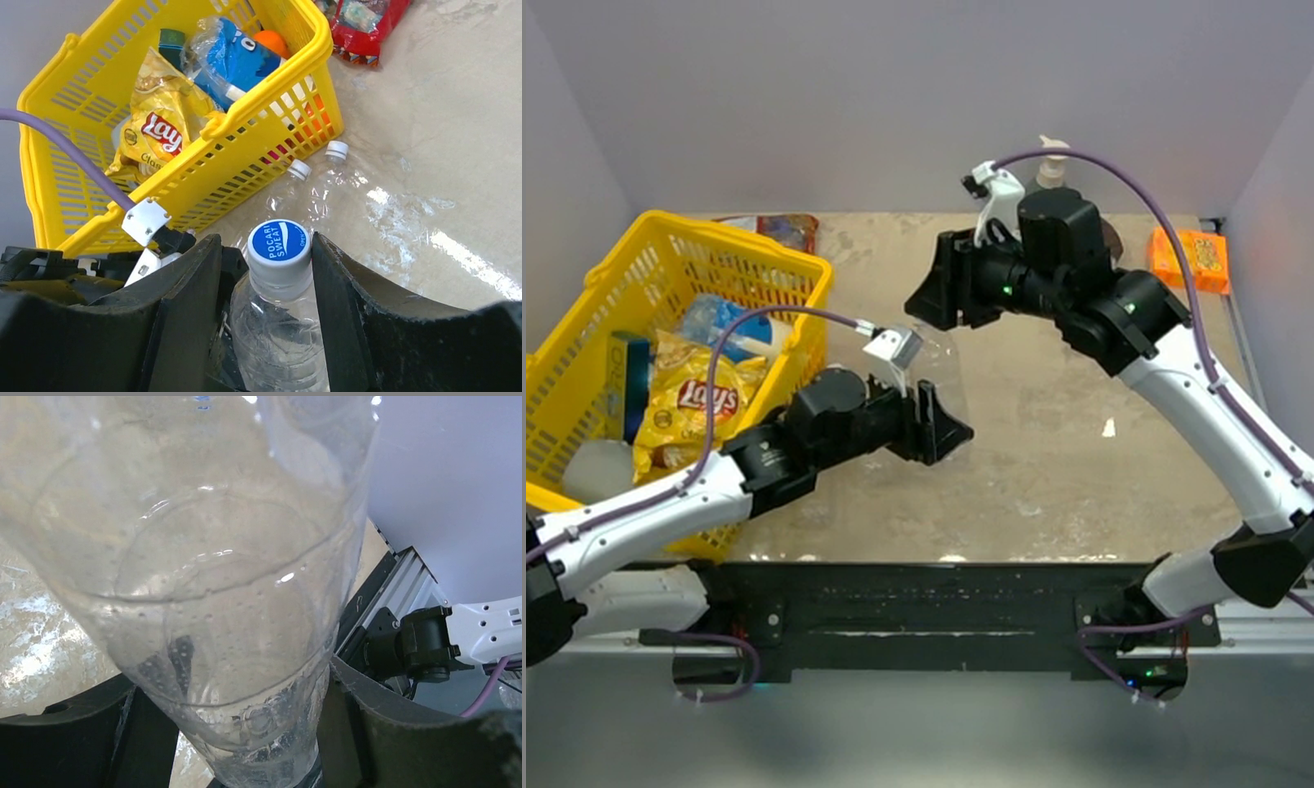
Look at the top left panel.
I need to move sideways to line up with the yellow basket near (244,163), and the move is 3.0 cm to the left.
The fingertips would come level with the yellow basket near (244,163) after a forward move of 23.9 cm.
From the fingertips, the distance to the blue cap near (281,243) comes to 0.8 cm.
